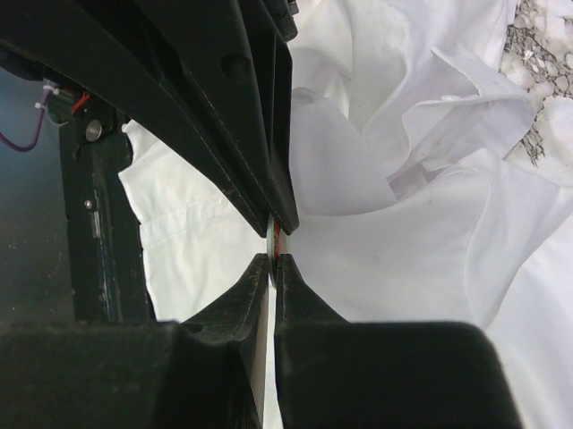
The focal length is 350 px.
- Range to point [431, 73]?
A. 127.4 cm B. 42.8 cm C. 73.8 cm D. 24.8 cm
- D
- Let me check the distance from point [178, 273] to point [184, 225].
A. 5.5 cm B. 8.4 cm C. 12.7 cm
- A
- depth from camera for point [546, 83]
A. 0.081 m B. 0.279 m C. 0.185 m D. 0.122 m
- B
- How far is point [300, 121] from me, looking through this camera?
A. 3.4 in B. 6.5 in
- B
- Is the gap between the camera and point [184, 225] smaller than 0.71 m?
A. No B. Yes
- B
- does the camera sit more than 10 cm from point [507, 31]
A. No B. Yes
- B
